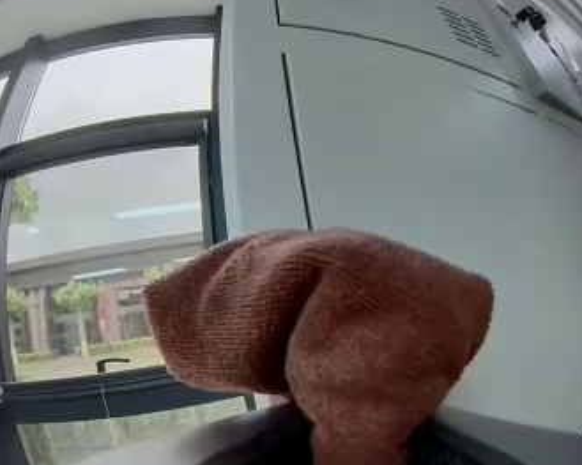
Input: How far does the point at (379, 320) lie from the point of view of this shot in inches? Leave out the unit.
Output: 2.5
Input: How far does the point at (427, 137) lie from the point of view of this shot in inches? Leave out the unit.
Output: 5.9
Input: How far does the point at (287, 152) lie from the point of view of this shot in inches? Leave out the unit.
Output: 5.2
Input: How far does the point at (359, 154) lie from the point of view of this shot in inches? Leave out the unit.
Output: 5.4
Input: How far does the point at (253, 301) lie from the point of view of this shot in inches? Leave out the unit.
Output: 2.9
